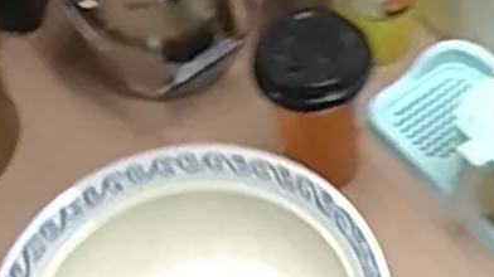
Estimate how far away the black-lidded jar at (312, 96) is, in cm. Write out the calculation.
Edges: (327, 8), (327, 180)
True span ≈ 13.1 cm
Apparent span = 180 - 8 = 172 px
Focal length ≈ 870 px
Depth = focal length · true span / apparent span = 870 · 13.1 / 172 = 66.3 cm
